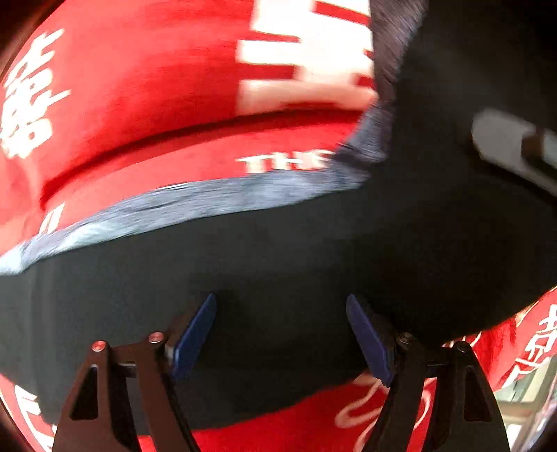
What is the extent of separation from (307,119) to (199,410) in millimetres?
298

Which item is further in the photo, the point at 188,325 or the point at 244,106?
the point at 244,106

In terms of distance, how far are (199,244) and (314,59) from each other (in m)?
0.201

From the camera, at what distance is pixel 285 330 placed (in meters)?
0.131

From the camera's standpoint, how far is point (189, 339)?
0.247ft

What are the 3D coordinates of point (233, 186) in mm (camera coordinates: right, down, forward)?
(-39, -41, 175)

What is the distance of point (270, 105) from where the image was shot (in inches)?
7.49

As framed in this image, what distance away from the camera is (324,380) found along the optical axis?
0.400 ft

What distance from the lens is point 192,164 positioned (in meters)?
0.188

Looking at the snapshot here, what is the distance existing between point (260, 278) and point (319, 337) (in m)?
0.057

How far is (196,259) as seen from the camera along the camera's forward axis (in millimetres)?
146

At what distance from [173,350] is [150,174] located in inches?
7.07

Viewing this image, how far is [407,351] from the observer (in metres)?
0.062

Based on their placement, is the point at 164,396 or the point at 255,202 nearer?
the point at 164,396

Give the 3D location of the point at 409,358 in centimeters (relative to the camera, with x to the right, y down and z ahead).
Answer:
(4.7, 4.5, 5.8)

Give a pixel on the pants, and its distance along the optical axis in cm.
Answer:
(279, 250), 15.2 cm

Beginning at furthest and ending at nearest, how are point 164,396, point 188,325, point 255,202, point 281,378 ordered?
1. point 255,202
2. point 281,378
3. point 188,325
4. point 164,396

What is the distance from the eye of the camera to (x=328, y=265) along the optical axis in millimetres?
147

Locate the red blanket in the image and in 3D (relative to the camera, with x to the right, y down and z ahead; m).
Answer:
[146,104], at (-0.121, -0.119, 0.141)
